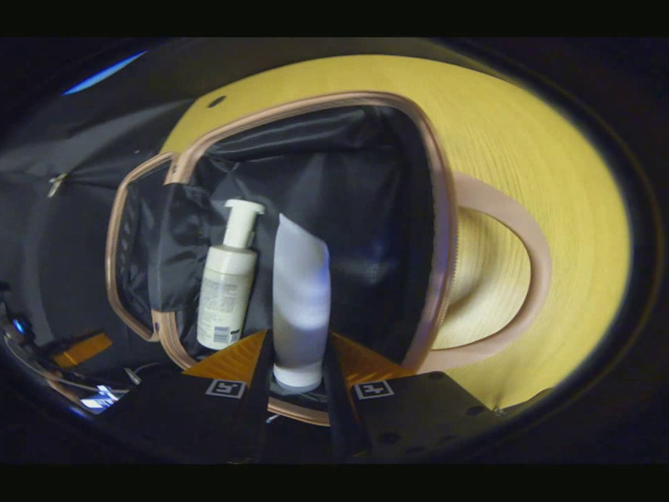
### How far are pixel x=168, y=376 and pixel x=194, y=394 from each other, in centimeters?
2.0cm

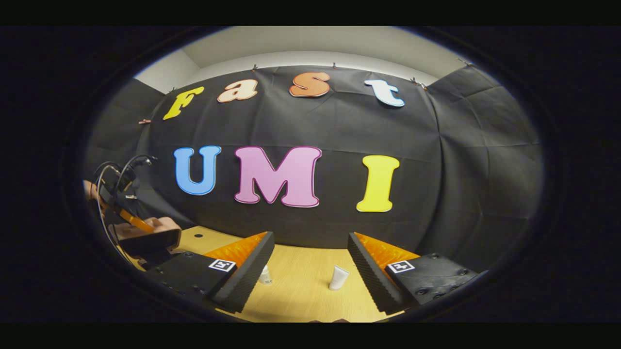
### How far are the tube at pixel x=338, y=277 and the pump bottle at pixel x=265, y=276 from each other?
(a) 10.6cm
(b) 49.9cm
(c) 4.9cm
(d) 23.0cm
(d) 23.0cm

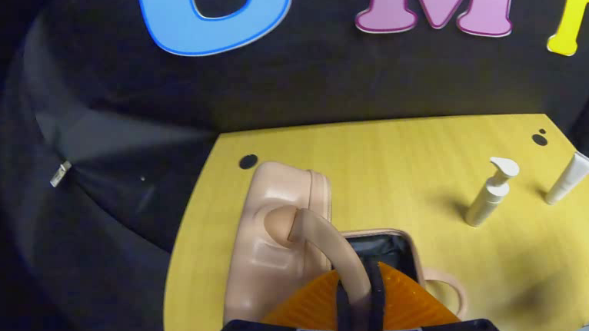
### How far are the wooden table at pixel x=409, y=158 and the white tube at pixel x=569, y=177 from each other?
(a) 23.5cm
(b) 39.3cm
(b) 39.3cm

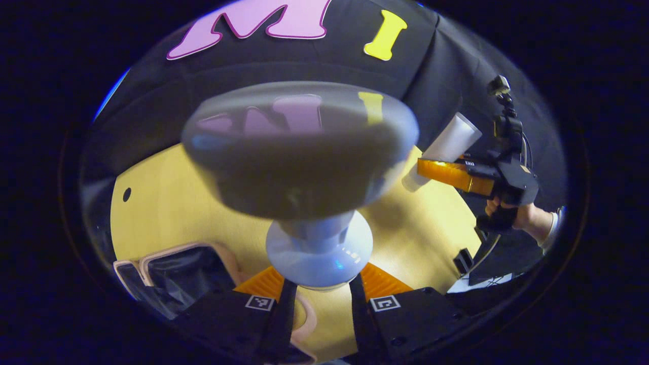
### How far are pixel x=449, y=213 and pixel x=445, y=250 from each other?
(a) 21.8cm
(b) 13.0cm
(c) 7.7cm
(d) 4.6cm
(b) 13.0cm

